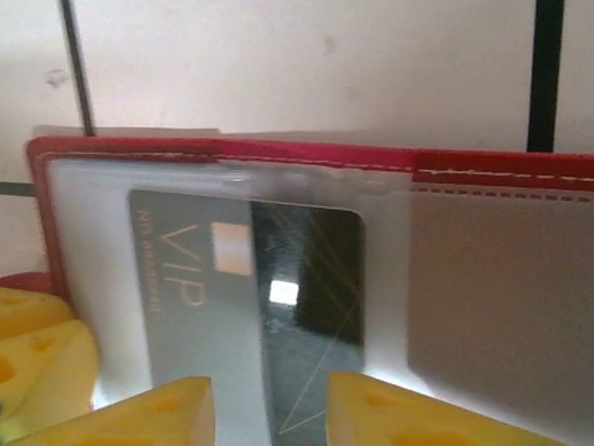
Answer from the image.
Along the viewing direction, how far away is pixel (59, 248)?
around 13.7 centimeters

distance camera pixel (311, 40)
around 9.7 centimeters

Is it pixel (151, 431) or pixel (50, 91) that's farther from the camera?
pixel (50, 91)

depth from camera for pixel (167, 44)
around 11.0 centimeters

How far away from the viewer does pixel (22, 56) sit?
around 12.8 centimeters

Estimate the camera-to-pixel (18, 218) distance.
around 15.0 centimeters

